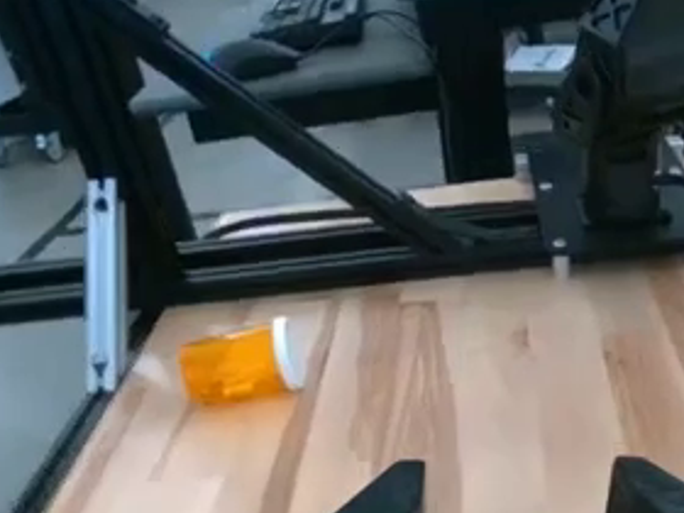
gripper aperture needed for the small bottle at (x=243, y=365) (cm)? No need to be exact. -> 4 centimeters
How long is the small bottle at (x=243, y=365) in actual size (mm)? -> 74 millimeters
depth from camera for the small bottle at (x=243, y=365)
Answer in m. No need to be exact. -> 0.49 meters
